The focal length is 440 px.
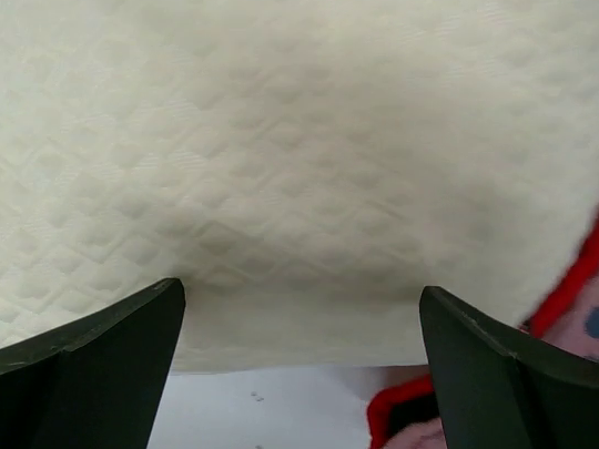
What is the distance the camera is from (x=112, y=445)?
10.2 centimetres

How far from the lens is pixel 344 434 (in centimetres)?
28.3

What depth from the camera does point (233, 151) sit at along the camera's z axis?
152 mm

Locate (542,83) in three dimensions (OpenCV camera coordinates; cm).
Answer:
(8.5, -4.9, 14.9)

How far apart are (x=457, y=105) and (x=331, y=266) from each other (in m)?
0.072

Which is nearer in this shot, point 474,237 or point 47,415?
point 47,415

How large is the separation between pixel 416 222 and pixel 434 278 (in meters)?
0.023

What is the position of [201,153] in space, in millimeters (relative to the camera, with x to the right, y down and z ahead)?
(-33, -24, 152)

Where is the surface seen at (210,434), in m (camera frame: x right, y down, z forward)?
(-0.059, 0.139, 0.285)

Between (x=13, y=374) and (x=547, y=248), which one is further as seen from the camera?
(x=547, y=248)

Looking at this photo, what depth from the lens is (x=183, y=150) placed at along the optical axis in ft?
0.499

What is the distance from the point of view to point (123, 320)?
0.360 ft

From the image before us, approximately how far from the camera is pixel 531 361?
0.077 meters

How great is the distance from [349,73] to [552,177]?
0.083 meters

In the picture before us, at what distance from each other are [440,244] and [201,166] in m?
0.090

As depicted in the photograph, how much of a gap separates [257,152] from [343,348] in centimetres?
8.2

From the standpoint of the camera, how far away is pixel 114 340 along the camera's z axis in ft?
0.341

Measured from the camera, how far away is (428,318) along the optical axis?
0.135 metres

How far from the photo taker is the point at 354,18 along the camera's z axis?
14.8 centimetres

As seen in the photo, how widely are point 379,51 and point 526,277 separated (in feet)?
0.338
